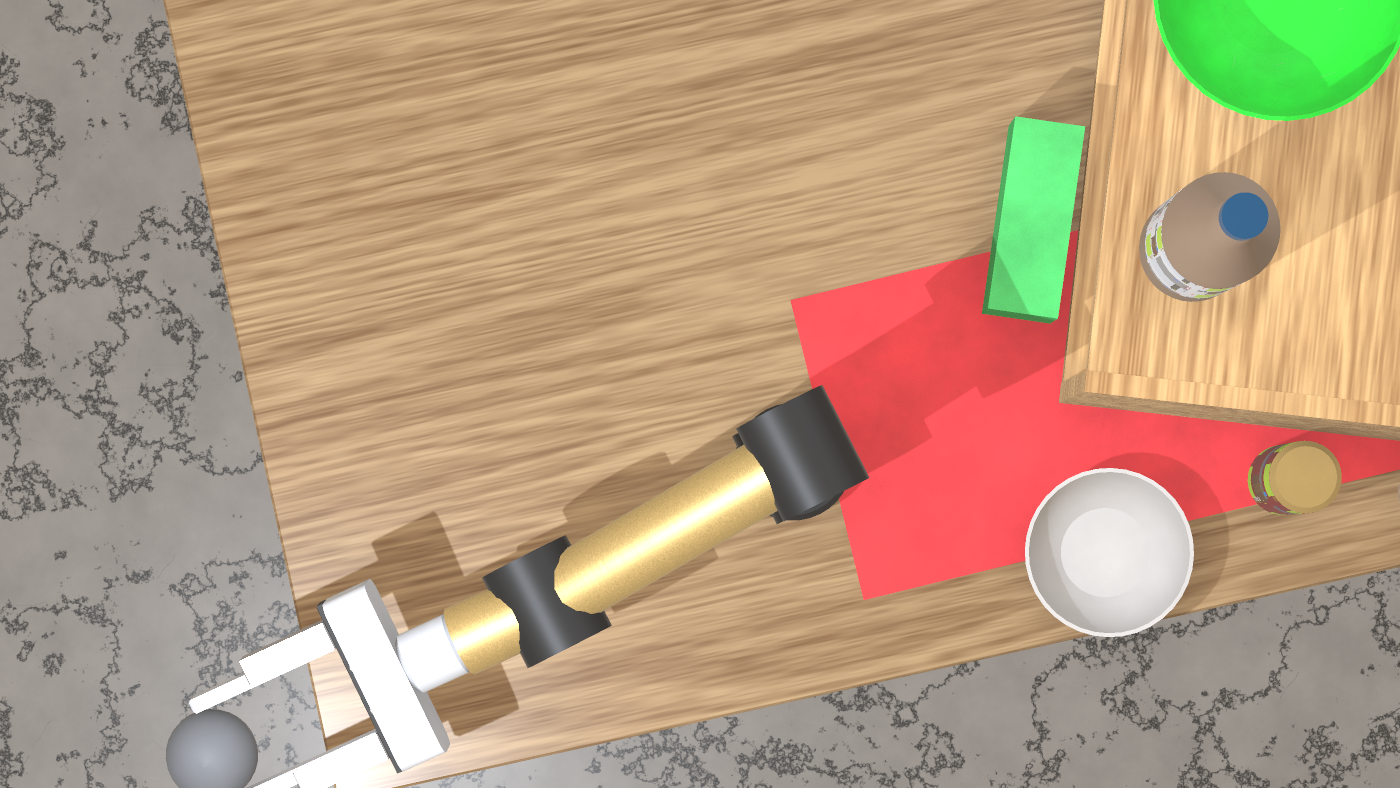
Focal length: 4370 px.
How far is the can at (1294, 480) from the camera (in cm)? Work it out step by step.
Real size ≈ 5.2 cm
Edges: (1292, 442), (1297, 513)
Size in pixels = √((1297 − 1292)² + (513 − 442)²) = 71 px
Distance from the camera = focal length × real size / size in pixels = 4370 × 5.2 / 71 = 320.1 cm
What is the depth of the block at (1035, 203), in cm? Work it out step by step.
Real size ≈ 14.9 cm
Edges: (1019, 318), (1047, 121)
Size in pixels = √((1047 − 1019)² + (318 − 121)²) = 199 px
Distance from the camera = focal length × real size / size in pixels = 4370 × 14.9 / 199 = 327.2 cm
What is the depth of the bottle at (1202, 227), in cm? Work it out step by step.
Real size ≈ 7.3 cm
Edges: (1179, 192), (1240, 283)
Size in pixels = √((1240 − 1179)² + (283 − 192)²) = 110 px
Distance from the camera = focal length × real size / size in pixels = 4370 × 7.3 / 110 = 290.0 cm
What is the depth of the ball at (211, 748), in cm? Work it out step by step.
Real size ≈ 6.5 cm
Edges: (166, 748), (257, 748)
Size in pixels = 257 − 166 = 91 px
Distance from the camera = focal length × real size / size in pixels = 4370 × 6.5 / 91 = 312.1 cm
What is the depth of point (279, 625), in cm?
423.1
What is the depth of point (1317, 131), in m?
3.107
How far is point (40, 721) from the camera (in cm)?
422.8
